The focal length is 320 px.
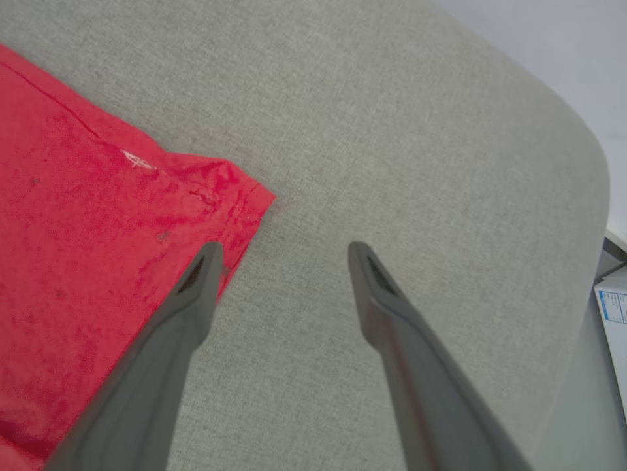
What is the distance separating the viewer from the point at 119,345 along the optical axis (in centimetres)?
16.3

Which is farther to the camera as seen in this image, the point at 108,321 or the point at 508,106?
the point at 508,106

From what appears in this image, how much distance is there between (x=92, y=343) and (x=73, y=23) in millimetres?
183

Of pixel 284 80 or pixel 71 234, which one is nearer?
pixel 71 234

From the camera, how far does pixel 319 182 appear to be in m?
0.206

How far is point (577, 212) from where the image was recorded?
0.292 m

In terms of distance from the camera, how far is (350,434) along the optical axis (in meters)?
0.209

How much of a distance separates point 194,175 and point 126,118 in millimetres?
51

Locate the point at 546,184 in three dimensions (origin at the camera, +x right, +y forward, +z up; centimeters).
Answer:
(19.3, 27.9, 4.3)

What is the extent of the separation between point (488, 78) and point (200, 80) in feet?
0.753

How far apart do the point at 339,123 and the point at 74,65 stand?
0.162m

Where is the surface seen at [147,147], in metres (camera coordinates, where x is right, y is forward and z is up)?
(-0.094, 0.171, 0.050)

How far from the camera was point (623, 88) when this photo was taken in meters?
0.424

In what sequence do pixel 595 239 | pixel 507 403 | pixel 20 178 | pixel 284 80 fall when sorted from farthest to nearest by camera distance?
pixel 595 239, pixel 507 403, pixel 284 80, pixel 20 178

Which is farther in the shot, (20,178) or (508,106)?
(508,106)

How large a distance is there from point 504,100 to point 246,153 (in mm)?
222

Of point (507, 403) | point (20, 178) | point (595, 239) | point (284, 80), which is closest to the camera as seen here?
point (20, 178)

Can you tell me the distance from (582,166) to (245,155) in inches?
12.10

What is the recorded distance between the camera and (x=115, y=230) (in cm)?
16.4

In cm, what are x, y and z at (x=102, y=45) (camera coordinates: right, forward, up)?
(-12.2, 16.9, 11.1)

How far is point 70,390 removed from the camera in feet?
0.500

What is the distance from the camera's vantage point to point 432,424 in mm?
61

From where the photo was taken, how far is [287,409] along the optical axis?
0.643ft
